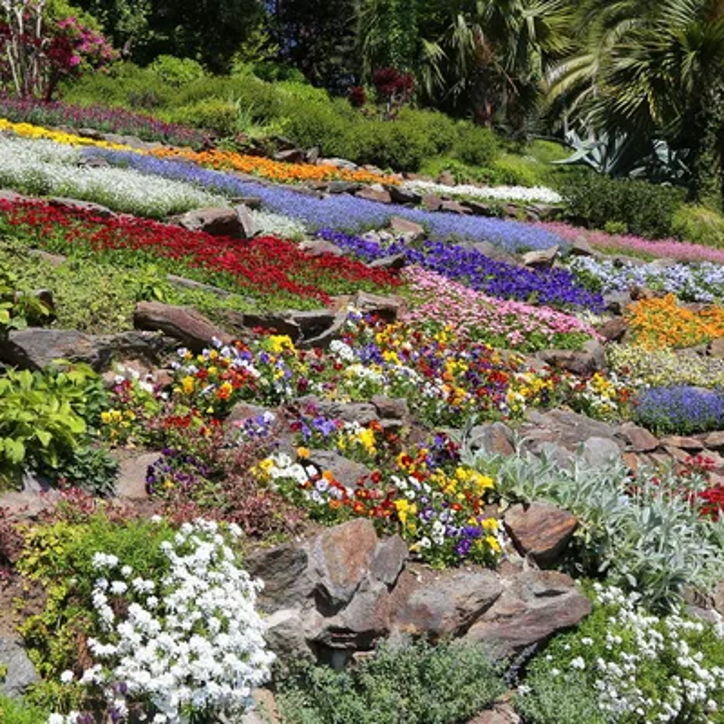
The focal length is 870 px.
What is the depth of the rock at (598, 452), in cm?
683.2
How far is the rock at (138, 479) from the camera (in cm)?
496.1
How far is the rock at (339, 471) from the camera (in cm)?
535.5
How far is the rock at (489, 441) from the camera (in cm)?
637.1
